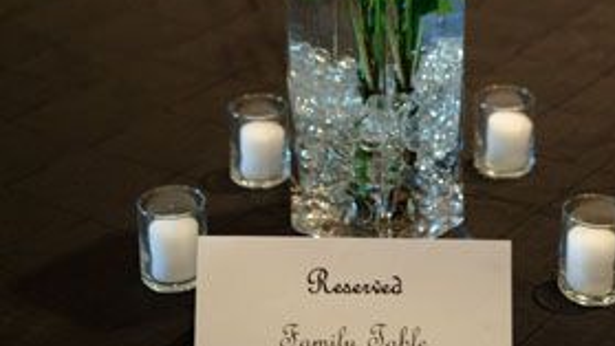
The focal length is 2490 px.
Q1. What distance is the white folded card located at (353, 311) from the camera at?
[a] 3.1 meters [b] 1.7 meters
A1. b

